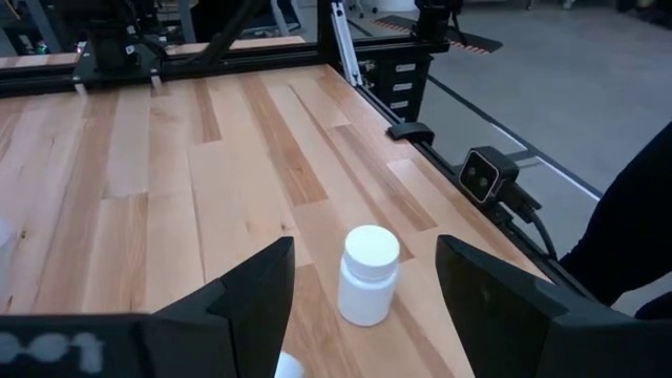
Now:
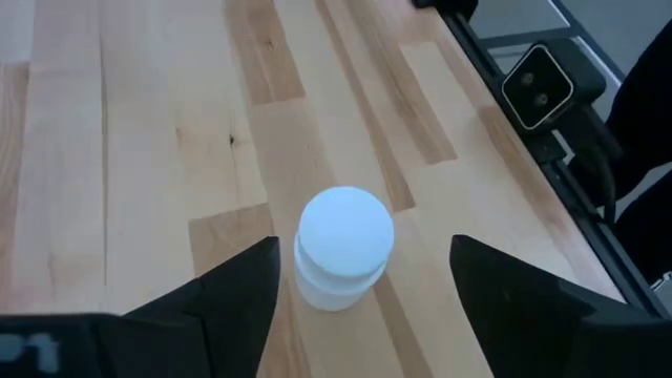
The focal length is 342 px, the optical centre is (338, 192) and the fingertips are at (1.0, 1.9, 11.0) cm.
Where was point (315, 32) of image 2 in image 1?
[329, 160]
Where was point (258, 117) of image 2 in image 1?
[299, 212]
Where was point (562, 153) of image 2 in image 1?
[509, 216]
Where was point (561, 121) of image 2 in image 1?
[499, 193]
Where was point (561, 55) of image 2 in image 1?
[486, 154]
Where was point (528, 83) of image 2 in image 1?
[473, 173]
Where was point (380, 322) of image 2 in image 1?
[403, 333]
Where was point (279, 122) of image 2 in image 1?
[313, 214]
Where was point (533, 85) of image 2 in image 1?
[477, 174]
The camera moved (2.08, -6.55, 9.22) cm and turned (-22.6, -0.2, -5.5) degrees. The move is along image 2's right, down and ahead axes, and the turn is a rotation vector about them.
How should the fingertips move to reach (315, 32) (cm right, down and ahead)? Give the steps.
Same point in image 1: (329, 160)
Lens distortion: small
With the camera's turn undone = (329, 160) rotated by (22.6, 0.2, 5.5) degrees = (340, 10)
Disparity in x = 340 − 315 = 25 px
Pixels from centre = 340 − 338 = 2 px
Depth = (focal length × move right − pixels from centre × move ahead) ÷ disparity = (342 × 2.08 − 2 × 9.22) ÷ 25 = (711.36 − 18.44) ÷ 25 = 692.92 ÷ 25 = 27.7 cm
Right of the camera = (x − centre x) × depth ÷ focal length = (315 − 338) × 27.7 ÷ 342 = -1.9 cm
Down from the camera = (y − centre y) × depth ÷ focal length = (32 − 192) × 27.7 ÷ 342 = -13.0 cm
Offset = (right, down, depth) − fingertips = (-1.9, -13.0, 27.7) − (1.0, 1.9, 11.0) = (-2.9, -14.9, 16.7) cm
Would the fingertips close on that exact spot? no
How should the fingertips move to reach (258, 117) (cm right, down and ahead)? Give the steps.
Same point in image 1: (299, 212)
Lens distortion: small
With the camera's turn undone = (299, 212) rotated by (22.6, 0.2, 5.5) degrees = (303, 69)
Disparity in y = 69 − 117 = -48 px
Pixels from centre = 69 − 192 = -123 px
Depth = (focal length × move down − pixels from centre × move ahead) ÷ disparity = (342 × (-6.55) − (-123) × 9.22) ÷ (-48) = (-2240.1 − (-1134.06)) ÷ (-48) = -1106.04 ÷ (-48) = 23.0 cm
Right of the camera = (x − centre x) × depth ÷ focal length = (258 − 338) × 23.0 ÷ 342 = -5.4 cm
Down from the camera = (y − centre y) × depth ÷ focal length = (117 − 192) × 23.0 ÷ 342 = -5.0 cm
Offset = (right, down, depth) − fingertips = (-5.4, -5.0, 23.0) − (1.0, 1.9, 11.0) = (-6.4, -6.9, 12.0) cm
Would the fingertips close on that exact spot? no
